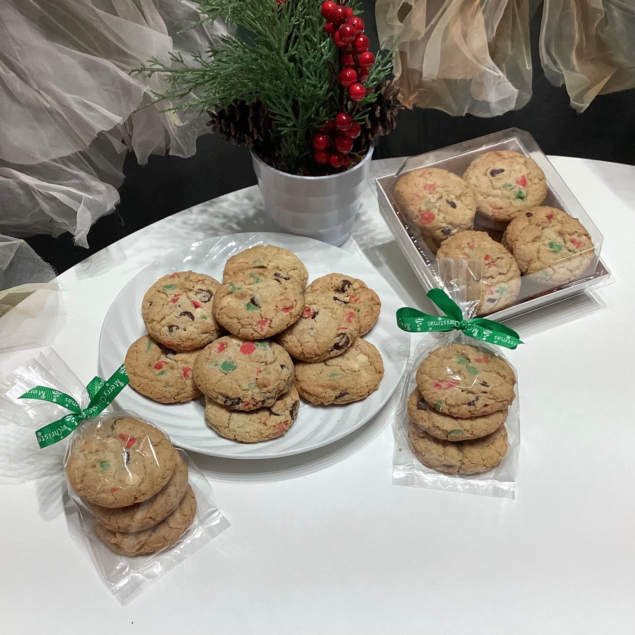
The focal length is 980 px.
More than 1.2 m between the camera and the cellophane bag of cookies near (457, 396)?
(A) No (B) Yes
(A) No
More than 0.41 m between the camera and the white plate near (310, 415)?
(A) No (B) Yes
(B) Yes
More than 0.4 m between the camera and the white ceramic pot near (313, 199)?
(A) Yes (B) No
(A) Yes
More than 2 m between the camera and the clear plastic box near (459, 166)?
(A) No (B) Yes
(A) No
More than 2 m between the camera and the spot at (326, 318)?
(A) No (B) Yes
(A) No
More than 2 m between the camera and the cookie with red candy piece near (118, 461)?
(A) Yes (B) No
(B) No
